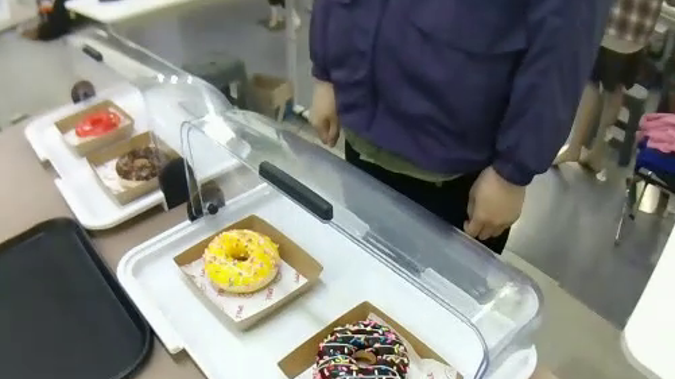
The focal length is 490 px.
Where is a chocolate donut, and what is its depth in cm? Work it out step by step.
Location: (364, 362)
Edge pixels: (319, 372), (405, 352)
Span in pixels = sqrt((405 - 319)**2 + (372 - 352)**2) = 88 px
Actual span ~ 9.0 cm
Depth = focal length * actual span / span in pixels = 490 * 9.0 / 88 = 50.1 cm
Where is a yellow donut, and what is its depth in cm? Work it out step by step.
Location: (241, 258)
Edge pixels: (205, 261), (279, 261)
Span in pixels = 279 - 205 = 74 px
Actual span ~ 9.0 cm
Depth = focal length * actual span / span in pixels = 490 * 9.0 / 74 = 59.6 cm
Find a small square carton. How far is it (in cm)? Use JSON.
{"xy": [82, 147], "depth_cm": 84.3}
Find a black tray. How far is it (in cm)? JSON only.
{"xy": [41, 329], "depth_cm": 56.1}
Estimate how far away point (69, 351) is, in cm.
53.6
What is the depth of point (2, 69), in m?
2.530
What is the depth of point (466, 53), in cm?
53.2
